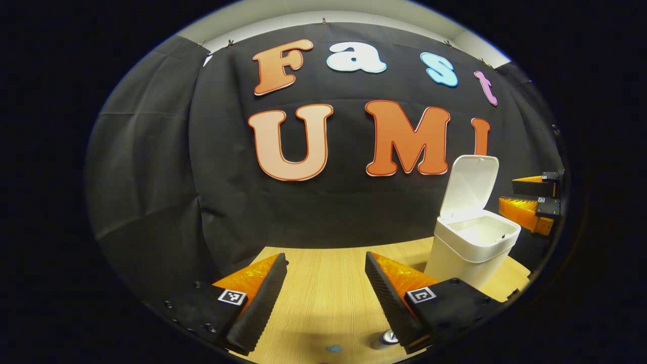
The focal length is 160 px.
Give the 3D distance separating the spot at pixel column 321, row 241 and the spot at pixel column 421, row 167. Roughly 51.5 cm.
Depth reading at the spot at pixel column 349, row 101? Roughly 48.3 cm.
Taking depth into account, what's the distance between the spot at pixel column 374, row 117 and the spot at pixel column 349, row 101? Roughly 10.7 cm.
which of the spot at pixel column 321, row 241 and the spot at pixel column 421, row 167 does the camera see from farther away The spot at pixel column 321, row 241.
Are the camera and the spot at pixel column 422, row 184 separated by more than 40 cm? Yes.
Which is more close to camera, the spot at pixel column 434, row 94 or the spot at pixel column 250, row 72? The spot at pixel column 434, row 94.
